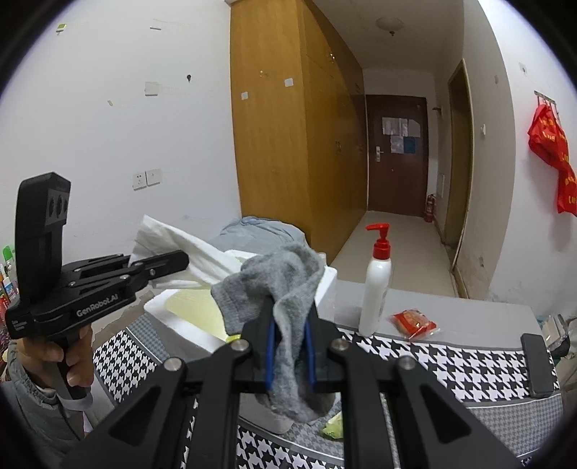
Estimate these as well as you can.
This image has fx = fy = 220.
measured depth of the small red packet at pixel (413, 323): 33.8 cm.
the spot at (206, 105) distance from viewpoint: 118.7 cm.
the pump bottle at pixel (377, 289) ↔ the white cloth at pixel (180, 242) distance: 27.7 cm.
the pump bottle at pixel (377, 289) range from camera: 31.5 cm.
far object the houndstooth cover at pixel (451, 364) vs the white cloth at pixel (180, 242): The houndstooth cover.
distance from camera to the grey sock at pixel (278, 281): 11.6 cm.
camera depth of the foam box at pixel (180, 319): 19.6 cm.
